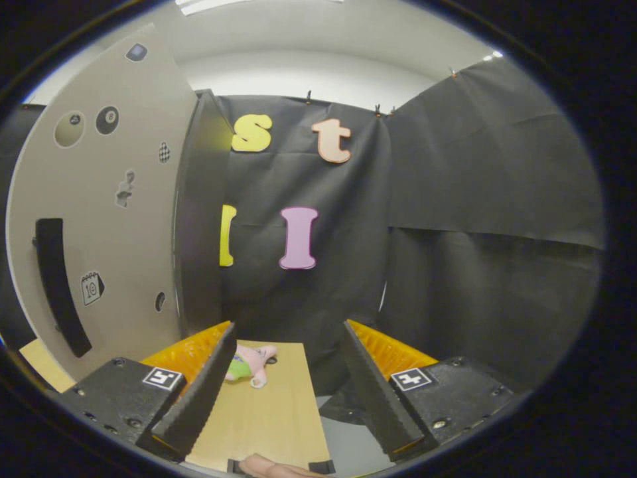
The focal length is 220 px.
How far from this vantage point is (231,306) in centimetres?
93.4

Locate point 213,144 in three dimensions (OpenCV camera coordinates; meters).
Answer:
(-0.282, -0.311, 0.505)

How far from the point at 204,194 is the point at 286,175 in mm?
506

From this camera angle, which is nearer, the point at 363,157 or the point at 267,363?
the point at 267,363

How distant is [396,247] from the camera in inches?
38.86

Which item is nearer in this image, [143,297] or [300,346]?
[143,297]

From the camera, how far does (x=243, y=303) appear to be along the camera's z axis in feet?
3.104

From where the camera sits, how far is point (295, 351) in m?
0.794

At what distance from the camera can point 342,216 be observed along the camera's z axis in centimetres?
101.0

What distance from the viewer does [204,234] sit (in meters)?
0.546

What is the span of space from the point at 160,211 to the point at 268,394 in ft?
2.176

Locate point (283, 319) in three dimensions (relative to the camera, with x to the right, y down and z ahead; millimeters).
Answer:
(-165, 453, 988)

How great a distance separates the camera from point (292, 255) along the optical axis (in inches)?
38.30

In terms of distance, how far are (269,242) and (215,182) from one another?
17.26 inches

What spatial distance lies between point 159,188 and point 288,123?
0.857m

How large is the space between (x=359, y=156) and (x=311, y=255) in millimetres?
597

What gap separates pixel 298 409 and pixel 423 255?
0.774 meters

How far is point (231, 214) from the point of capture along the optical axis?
92.5 cm

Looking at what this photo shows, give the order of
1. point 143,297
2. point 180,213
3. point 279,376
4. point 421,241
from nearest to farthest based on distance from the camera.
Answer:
1. point 143,297
2. point 180,213
3. point 279,376
4. point 421,241

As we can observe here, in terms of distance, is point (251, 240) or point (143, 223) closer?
point (143, 223)

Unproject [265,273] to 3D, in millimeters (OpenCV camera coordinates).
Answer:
(-238, 183, 959)

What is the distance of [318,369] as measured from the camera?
3.399ft

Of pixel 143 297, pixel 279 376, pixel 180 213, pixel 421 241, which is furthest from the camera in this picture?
pixel 421 241
